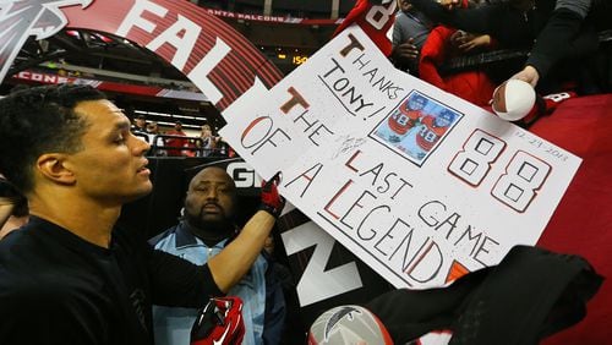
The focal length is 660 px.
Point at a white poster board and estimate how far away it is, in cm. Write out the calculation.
Position in the image: (400, 164)
Edge pixels: (236, 103), (545, 225)
Size in pixels = √((545 − 236)² + (225 − 103)²) = 332 px
True size ≈ 68.0 cm
Depth = focal length × true size ÷ size in pixels = 660 × 68.0 ÷ 332 = 135.2 cm
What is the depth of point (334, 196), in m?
1.378
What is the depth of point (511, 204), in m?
1.256
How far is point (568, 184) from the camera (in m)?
1.231
